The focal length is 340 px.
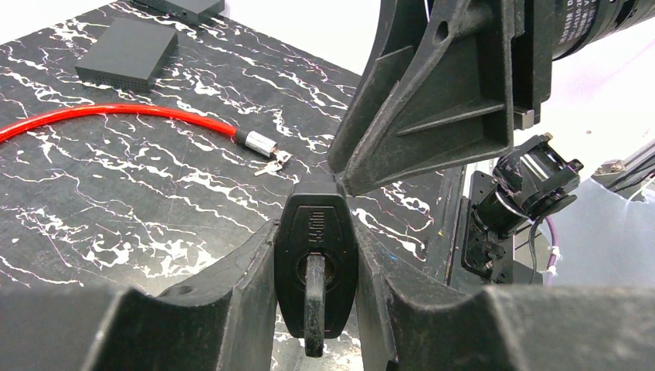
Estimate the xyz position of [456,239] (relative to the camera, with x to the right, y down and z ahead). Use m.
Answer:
(0.192, 0.073, 0.474)

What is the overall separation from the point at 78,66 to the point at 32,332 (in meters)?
0.585

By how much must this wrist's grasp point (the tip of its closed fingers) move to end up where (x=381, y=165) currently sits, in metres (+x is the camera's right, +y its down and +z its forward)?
(0.031, -0.029, 0.013)

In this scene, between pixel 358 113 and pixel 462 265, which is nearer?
pixel 358 113

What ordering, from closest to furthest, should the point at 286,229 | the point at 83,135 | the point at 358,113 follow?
the point at 286,229
the point at 358,113
the point at 83,135

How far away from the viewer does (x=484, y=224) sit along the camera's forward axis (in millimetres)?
484

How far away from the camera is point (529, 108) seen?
155mm

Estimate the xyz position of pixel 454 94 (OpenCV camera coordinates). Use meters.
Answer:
(0.061, -0.043, 0.152)

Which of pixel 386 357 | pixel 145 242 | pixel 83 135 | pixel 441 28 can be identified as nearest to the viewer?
pixel 386 357

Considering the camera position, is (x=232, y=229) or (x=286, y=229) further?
(x=232, y=229)

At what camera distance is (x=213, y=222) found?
0.399 m

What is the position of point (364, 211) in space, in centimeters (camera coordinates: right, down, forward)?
(5.9, 3.1, 46.3)

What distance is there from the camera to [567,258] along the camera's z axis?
497 millimetres

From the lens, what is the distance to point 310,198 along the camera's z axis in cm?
11.4

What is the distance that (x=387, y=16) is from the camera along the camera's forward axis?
0.175 m

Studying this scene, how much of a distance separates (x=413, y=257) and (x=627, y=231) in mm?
432

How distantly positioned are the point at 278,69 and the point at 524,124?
541 mm

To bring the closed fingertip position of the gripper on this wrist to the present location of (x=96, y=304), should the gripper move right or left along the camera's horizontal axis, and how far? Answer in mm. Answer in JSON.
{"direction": "left", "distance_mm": 20}

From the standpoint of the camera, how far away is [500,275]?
0.442 meters

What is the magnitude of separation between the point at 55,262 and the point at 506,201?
0.525 meters

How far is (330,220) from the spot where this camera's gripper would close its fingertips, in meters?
0.037

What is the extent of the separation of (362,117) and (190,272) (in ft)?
0.884

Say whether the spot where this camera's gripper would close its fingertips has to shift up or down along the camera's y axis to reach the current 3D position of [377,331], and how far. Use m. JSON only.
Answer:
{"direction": "down", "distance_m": 0.018}

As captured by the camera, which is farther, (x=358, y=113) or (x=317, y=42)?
(x=317, y=42)

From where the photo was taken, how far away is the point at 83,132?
1.430 ft

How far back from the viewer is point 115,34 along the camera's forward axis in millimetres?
543

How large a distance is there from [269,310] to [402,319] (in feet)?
0.210
